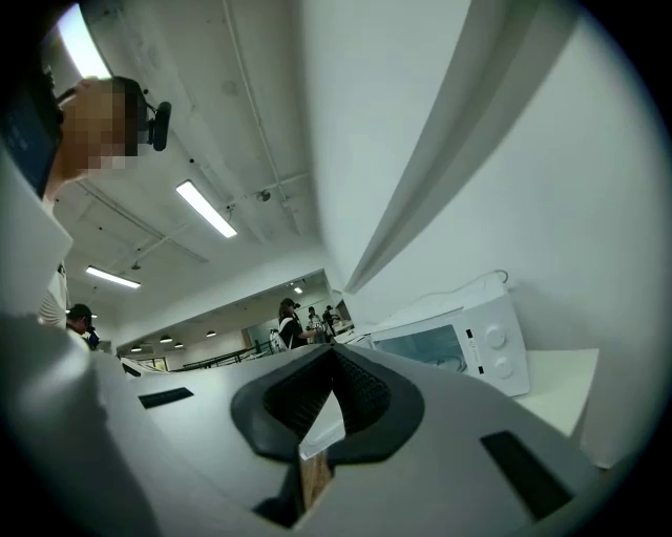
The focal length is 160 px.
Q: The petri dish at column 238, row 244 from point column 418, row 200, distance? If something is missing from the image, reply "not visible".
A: not visible
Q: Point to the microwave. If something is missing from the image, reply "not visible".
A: column 461, row 340
